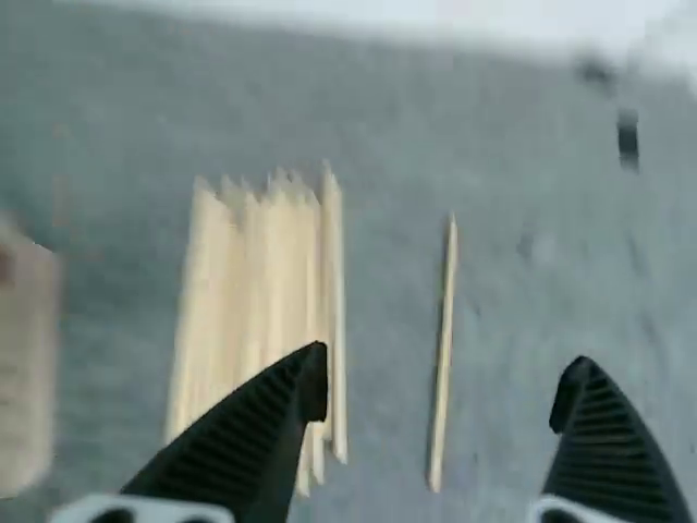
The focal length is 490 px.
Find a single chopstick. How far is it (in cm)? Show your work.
Pixel: (448, 298)
Endpoints: (434, 490), (455, 221)
Span in the image = sqrt((455 - 434)^2 + (490 - 221)^2) = 270 px
Physical span: about 18.6 cm
Depth = focal length * physical span / span in the image = 490 * 18.6 / 270 = 33.8 cm
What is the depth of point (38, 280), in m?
0.29
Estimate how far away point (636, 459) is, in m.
0.09
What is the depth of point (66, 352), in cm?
28.4
